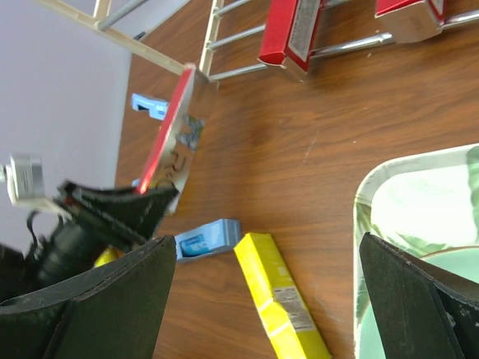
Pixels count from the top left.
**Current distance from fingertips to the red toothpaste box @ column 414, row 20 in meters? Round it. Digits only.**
0.23

